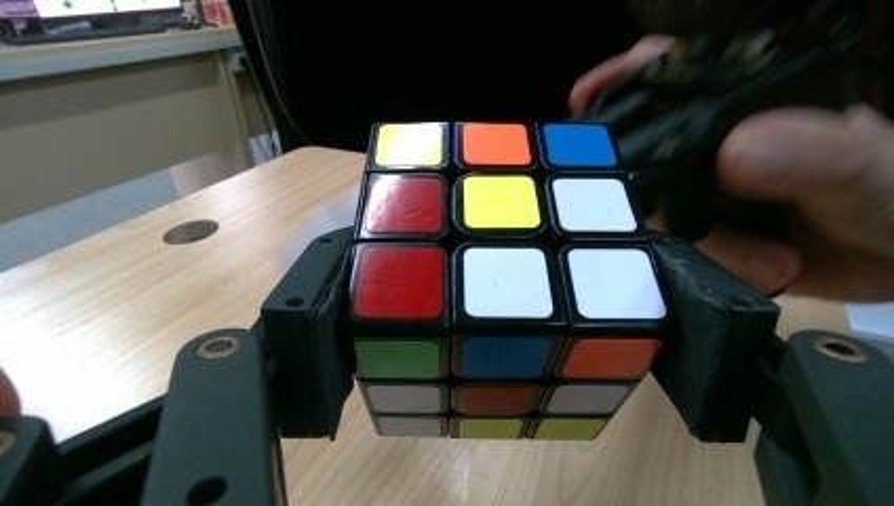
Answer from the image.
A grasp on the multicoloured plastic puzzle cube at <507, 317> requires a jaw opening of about 6 cm.
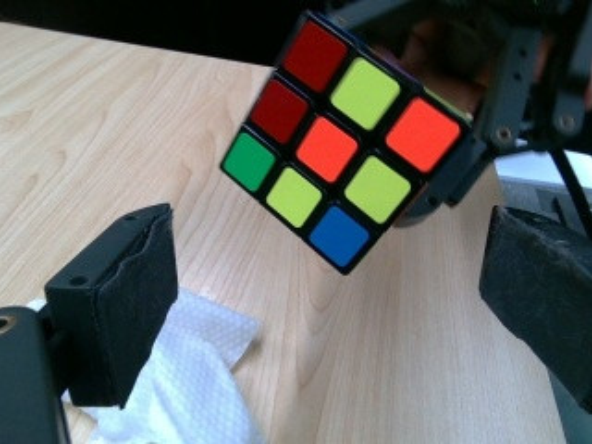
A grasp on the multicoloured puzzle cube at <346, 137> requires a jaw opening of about 6 cm.
